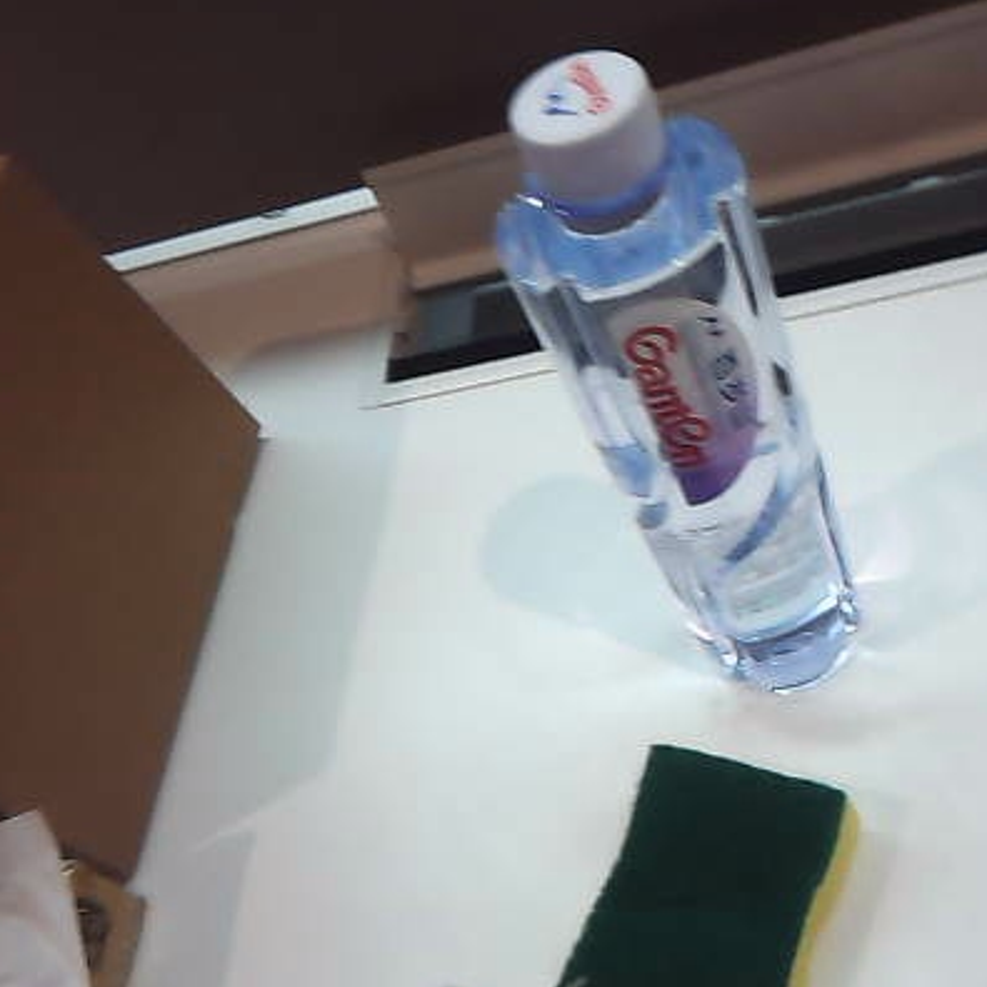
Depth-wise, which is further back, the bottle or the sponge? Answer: the sponge
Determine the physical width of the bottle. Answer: 59 mm
